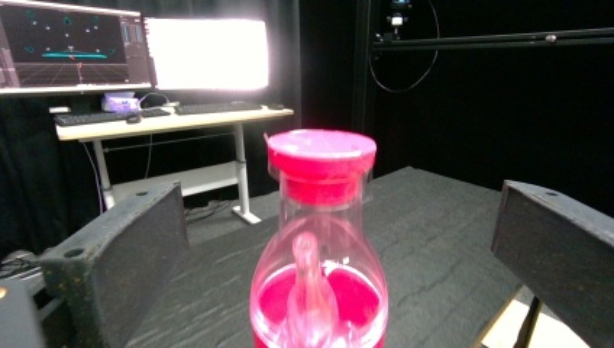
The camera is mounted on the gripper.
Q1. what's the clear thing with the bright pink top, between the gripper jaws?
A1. A clear bottle with a pink lid

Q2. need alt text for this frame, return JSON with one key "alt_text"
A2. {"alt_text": "Gripper view of a clear container with a pink top between two dark jaws, with a desk and two lit monitors in a black-draped room behind."}

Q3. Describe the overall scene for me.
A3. A wrist or gripper camera looks out between two dark jaws at a clear container with a bright pink top and pink contents, in front of a dark grey surface. Behind it on the left is a desk with two lit monitors and keyboards. Black curtains or panels cover the background.

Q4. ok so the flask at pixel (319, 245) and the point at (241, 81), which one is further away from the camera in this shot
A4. the point at (241, 81)

